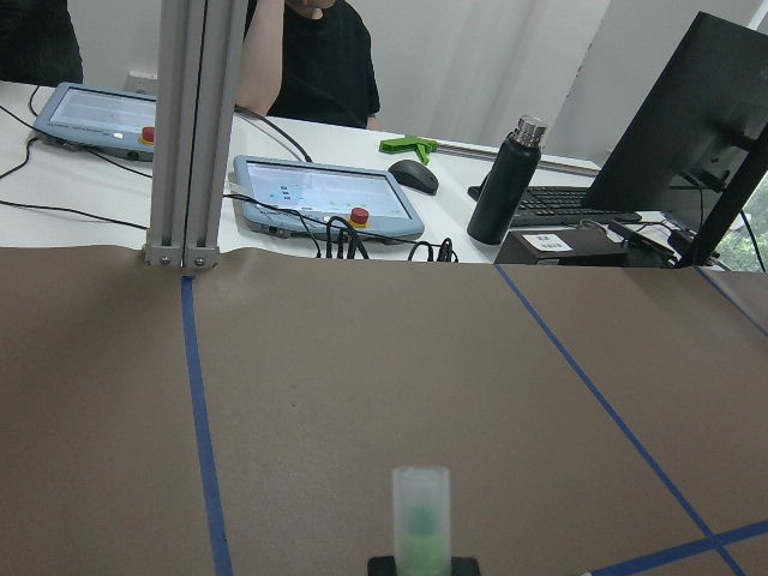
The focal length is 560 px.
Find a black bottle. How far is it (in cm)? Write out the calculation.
Pixel: (519, 155)
Edges: (479, 241), (536, 119)
Apparent span = sqrt((536 - 479)**2 + (241 - 119)**2) = 135 px
True span ~ 23.0 cm
Depth = focal length * true span / apparent span = 560 * 23.0 / 135 = 95.4 cm
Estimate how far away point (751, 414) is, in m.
0.635
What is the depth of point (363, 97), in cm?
145.7
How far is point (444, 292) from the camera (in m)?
0.661
